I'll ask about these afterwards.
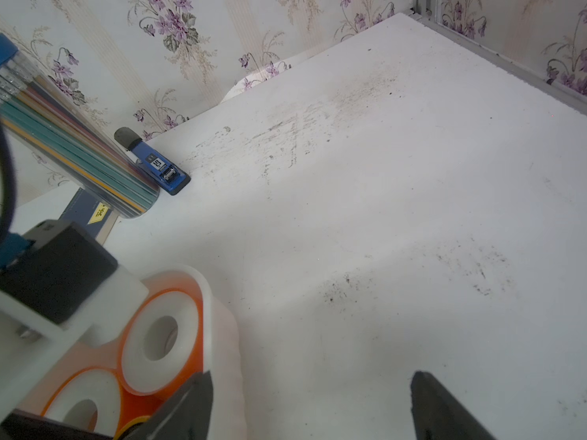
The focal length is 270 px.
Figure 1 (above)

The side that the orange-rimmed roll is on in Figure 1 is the left.
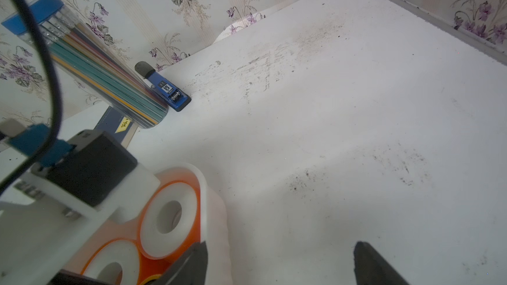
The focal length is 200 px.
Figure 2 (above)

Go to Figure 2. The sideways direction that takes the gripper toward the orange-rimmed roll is left.
